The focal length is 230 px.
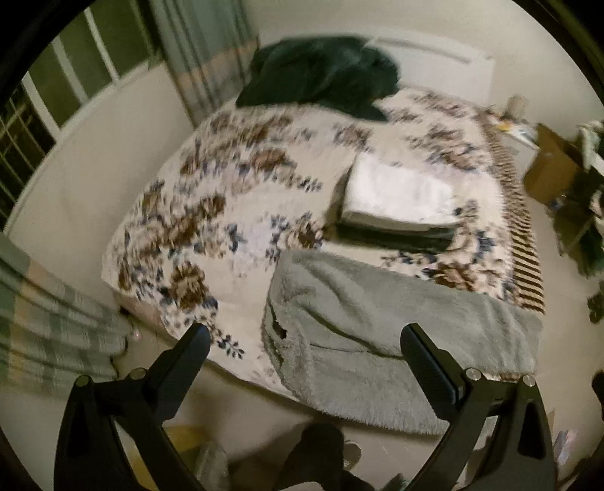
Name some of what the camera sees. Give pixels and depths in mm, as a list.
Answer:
- bed (211,212): 692 mm

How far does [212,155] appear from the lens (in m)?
0.827

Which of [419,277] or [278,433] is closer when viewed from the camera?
[419,277]

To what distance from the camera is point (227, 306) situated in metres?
0.554

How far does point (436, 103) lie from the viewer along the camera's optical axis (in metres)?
0.838

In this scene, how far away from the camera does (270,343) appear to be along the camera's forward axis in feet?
1.618

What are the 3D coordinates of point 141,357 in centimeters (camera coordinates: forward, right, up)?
(96.7, -90.4, -59.4)

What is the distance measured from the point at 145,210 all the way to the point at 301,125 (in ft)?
2.402

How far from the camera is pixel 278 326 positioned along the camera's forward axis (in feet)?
1.669

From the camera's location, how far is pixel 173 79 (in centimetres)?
82.2

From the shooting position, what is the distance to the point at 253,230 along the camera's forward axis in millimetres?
640

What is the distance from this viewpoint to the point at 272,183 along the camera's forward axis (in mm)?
704

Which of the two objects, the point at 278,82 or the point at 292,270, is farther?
the point at 278,82

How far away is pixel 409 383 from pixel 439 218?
364mm

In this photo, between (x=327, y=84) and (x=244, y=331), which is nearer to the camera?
(x=244, y=331)

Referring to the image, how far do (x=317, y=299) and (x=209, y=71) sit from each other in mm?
1444

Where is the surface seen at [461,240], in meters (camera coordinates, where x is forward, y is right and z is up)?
(0.499, 0.441, 0.039)

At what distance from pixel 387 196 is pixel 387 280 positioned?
0.193 m
